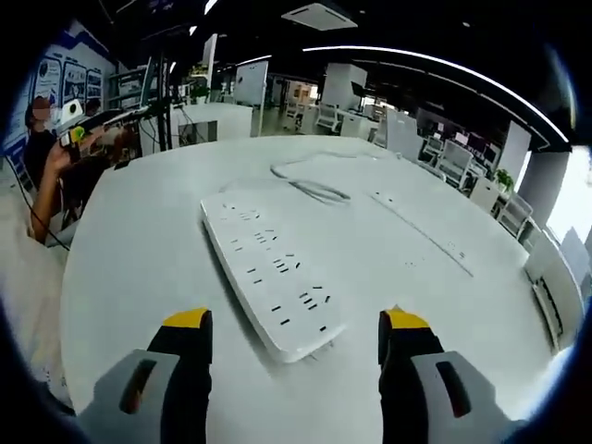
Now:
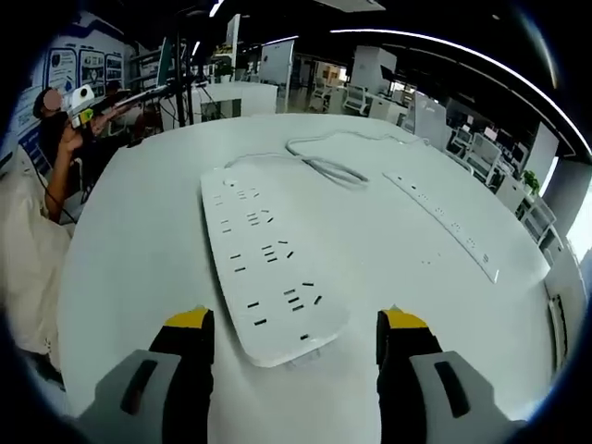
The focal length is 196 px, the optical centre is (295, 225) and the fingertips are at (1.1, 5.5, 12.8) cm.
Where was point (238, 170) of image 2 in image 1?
[234, 194]
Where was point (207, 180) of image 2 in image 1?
[208, 204]
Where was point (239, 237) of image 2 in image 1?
[250, 253]
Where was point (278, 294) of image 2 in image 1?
[294, 298]
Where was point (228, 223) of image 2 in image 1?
[238, 242]
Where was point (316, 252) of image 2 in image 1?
[319, 262]
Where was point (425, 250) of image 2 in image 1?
[408, 254]
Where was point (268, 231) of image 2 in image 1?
[275, 247]
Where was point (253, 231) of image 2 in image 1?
[263, 248]
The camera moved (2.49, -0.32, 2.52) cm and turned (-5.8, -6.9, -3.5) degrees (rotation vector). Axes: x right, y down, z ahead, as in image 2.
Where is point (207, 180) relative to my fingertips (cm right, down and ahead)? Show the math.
In image 1: (208, 204)
Lens distortion: small
Without the rotation = (208, 204) rotated by (5.8, 6.9, 3.5) degrees = (236, 181)
Disparity in x = 236 - 207 = 29 px
Pixels from centre = 236 - 295 = -59 px
Depth = (focal length * move right - pixels from centre * move ahead) / disparity = (196 * 2.49 - (-59) * 2.52) / 29 = (488.04 - (-148.68)) / 29 = 636.72 / 29 = 22.0 cm
Right of the camera: about -10.9 cm
Down from the camera: about -5.5 cm
Offset = (right, down, depth) - fingertips = (-10.9, -5.5, 22.0) - (1.1, 5.5, 12.8) = (-12.0, -11.0, 9.2) cm
Between the fingers? no
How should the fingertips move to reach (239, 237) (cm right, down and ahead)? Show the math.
In image 1: (250, 253)
Lens distortion: small
Without the rotation = (250, 253) rotated by (5.8, 6.9, 3.5) degrees = (274, 231)
Disparity in x = 274 - 239 = 35 px
Pixels from centre = 274 - 295 = -21 px
Depth = (focal length * move right - pixels from centre * move ahead) / disparity = (196 * 2.49 - (-21) * 2.52) / 35 = (488.04 - (-52.92)) / 35 = 540.96 / 35 = 15.5 cm
Right of the camera: about -4.6 cm
Down from the camera: about 1.0 cm
Offset = (right, down, depth) - fingertips = (-4.6, 1.0, 15.5) - (1.1, 5.5, 12.8) = (-5.7, -4.5, 2.7) cm
Between the fingers? no
